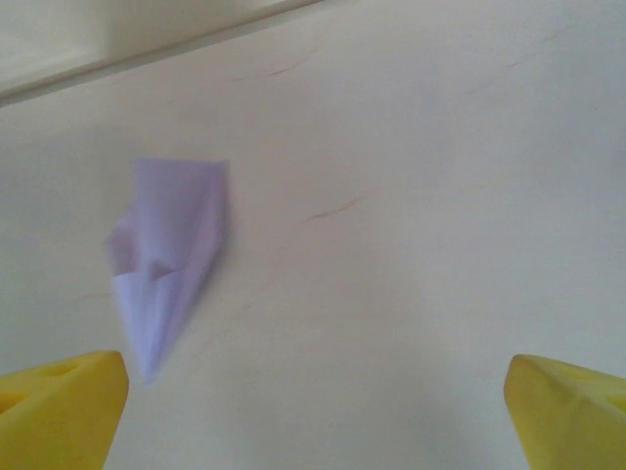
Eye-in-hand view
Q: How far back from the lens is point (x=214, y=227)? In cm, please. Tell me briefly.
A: Point (x=214, y=227) lies at roughly 35.2 centimeters from the camera.
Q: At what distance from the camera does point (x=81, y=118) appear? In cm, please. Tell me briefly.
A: Point (x=81, y=118) appears at a camera distance of 48.8 centimeters.
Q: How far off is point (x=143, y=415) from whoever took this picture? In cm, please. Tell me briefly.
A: Measured from the camera, point (x=143, y=415) is 31.4 centimeters away.
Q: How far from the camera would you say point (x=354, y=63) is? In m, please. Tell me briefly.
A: Point (x=354, y=63) lies at roughly 0.360 meters from the camera.
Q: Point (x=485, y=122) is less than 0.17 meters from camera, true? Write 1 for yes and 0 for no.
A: 0
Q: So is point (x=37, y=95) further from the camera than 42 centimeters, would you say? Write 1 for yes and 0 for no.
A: 1
